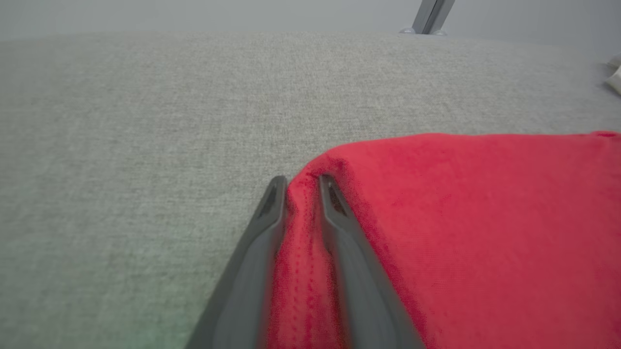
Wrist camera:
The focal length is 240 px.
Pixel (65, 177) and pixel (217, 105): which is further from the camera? pixel (217, 105)
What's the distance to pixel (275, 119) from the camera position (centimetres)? 12.8 cm
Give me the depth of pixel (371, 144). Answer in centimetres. 11.6 cm
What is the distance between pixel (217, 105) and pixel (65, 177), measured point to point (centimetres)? 7.5 cm
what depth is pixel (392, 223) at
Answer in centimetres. 8.8 cm
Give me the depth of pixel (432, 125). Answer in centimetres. 13.3 cm
